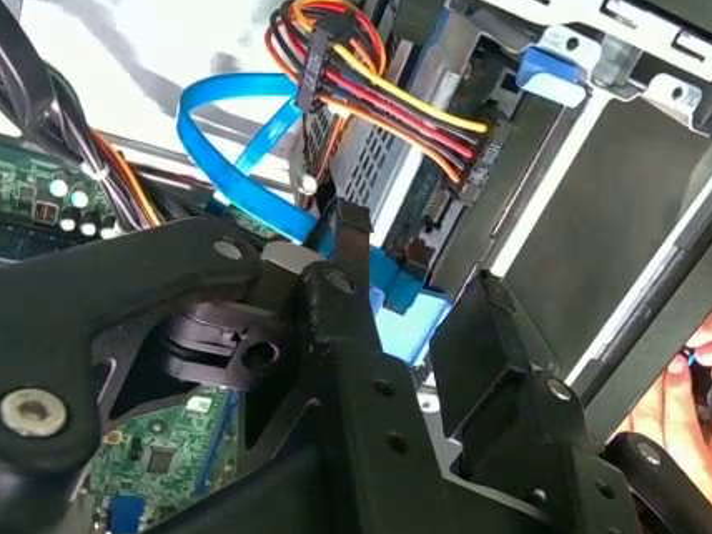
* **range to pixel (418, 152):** 18.8 centimeters.
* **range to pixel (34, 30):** 28.7 centimeters.
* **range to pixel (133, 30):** 29.5 centimeters.
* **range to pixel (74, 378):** 7.1 centimeters.
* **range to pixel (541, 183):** 19.1 centimeters.
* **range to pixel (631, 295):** 20.3 centimeters.
